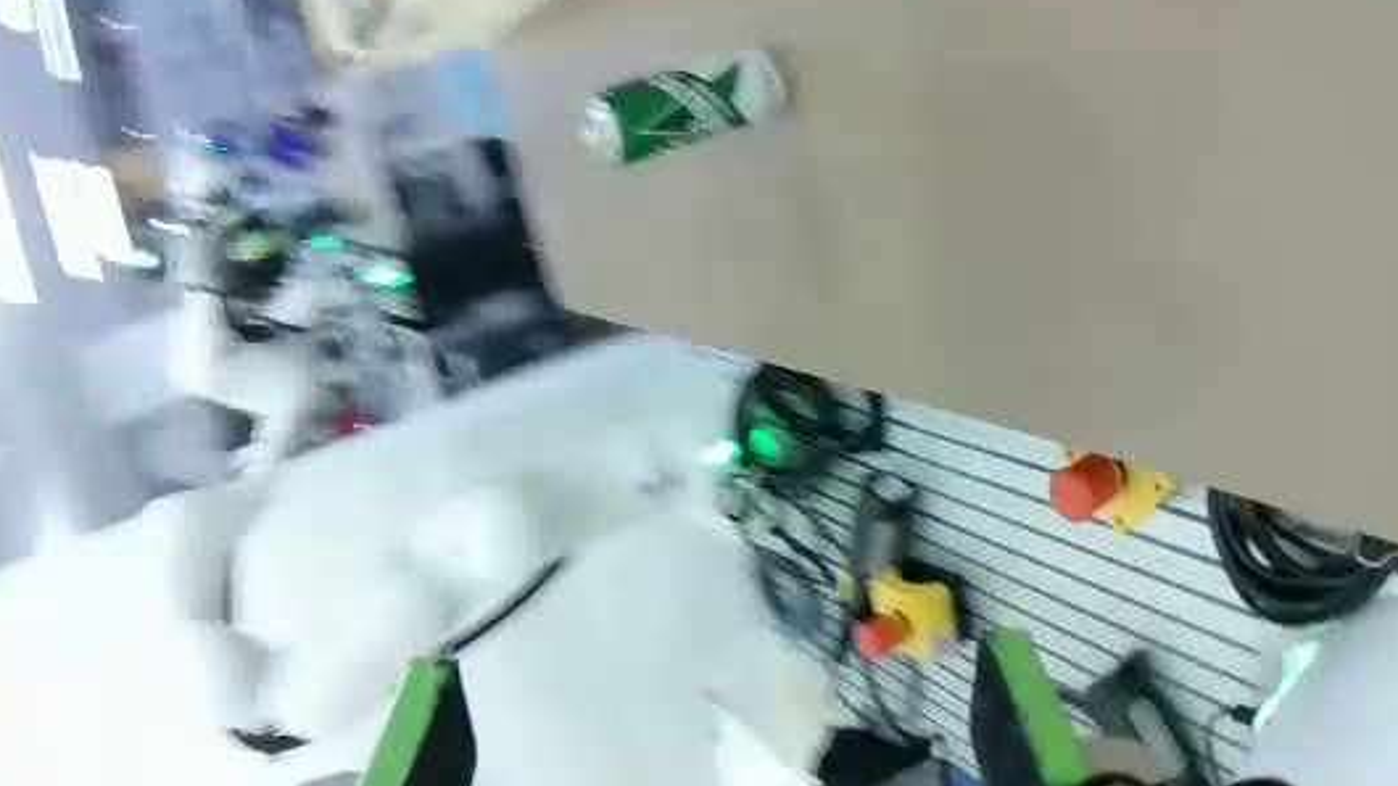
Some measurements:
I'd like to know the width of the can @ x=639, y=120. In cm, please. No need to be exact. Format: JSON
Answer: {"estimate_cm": 5}
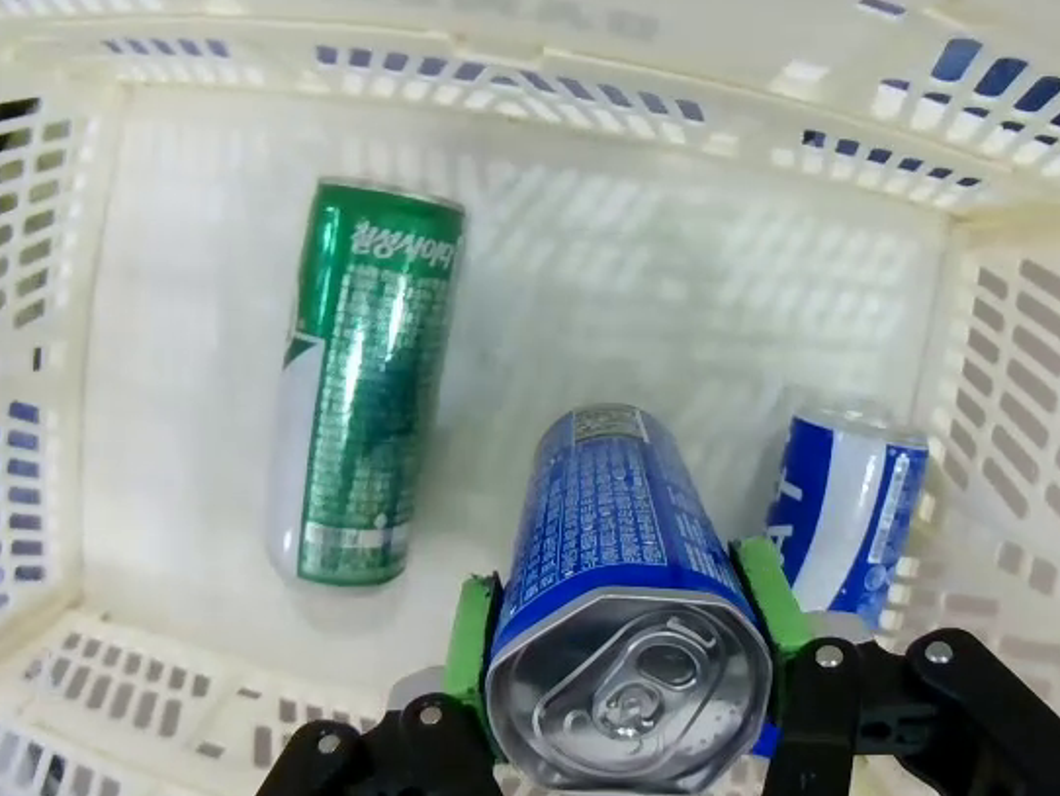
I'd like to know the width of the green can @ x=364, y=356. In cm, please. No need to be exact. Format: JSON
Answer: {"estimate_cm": 5}
